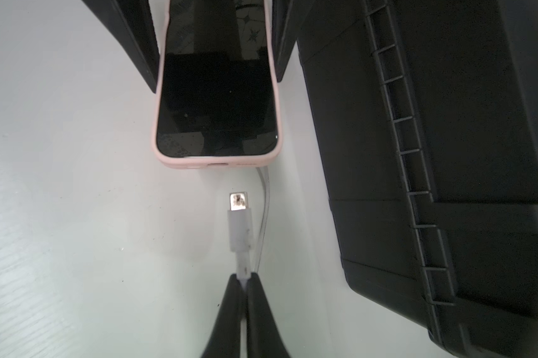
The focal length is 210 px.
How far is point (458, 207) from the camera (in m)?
0.160
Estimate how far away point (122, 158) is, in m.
0.175
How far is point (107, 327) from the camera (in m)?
0.156
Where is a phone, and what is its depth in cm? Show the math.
Pixel: (218, 107)
Endpoints: (159, 74), (275, 74)
Span in pixels = 275 − 159 = 116 px
Physical span ≈ 6.4 cm
Depth = focal length × physical span / span in pixels = 210 × 6.4 / 116 = 11.6 cm
